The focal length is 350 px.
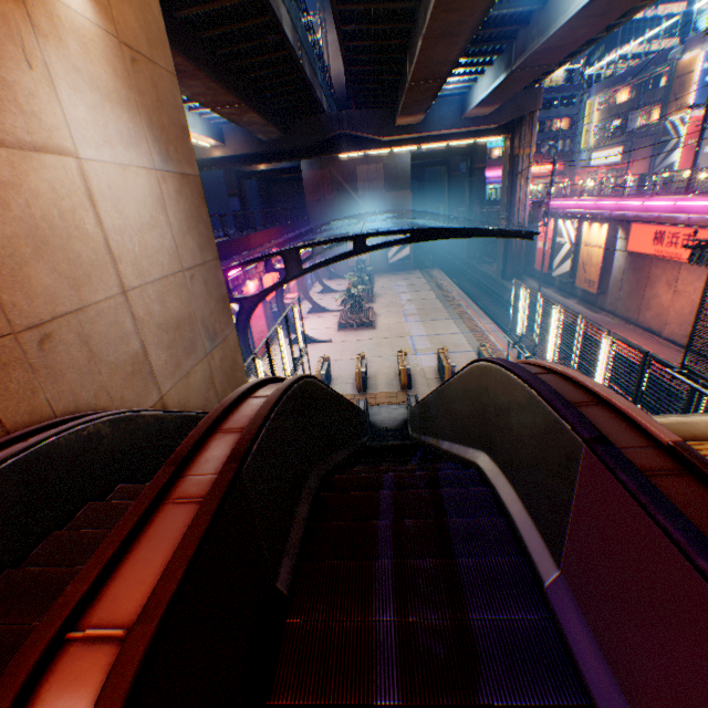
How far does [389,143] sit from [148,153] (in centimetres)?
3092

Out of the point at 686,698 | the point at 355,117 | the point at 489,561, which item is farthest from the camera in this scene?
the point at 355,117

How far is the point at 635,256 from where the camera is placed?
20406 mm

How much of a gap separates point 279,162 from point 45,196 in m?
33.4

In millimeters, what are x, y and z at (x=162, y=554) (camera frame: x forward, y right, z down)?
(1329, -721, 754)

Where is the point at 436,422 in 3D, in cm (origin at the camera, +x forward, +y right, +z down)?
(611, 142, 117)

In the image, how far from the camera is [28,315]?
3195 mm

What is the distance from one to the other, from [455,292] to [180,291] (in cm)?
2959

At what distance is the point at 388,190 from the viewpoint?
40562mm

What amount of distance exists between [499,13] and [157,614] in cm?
2177

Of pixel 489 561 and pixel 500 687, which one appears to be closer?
pixel 500 687

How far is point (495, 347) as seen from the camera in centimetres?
2019

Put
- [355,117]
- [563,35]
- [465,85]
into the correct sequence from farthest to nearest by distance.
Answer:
[355,117]
[465,85]
[563,35]

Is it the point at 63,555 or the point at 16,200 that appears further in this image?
the point at 16,200

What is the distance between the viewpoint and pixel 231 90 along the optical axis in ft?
59.0

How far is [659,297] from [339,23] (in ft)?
67.4

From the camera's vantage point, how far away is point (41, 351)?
3299 millimetres

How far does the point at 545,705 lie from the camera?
154 centimetres

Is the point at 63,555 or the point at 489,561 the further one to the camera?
the point at 63,555

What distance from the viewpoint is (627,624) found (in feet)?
4.40

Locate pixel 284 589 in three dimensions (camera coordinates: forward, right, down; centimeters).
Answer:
(205, -40, 136)

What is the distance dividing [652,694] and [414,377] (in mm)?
16618

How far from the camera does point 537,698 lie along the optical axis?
61.0 inches
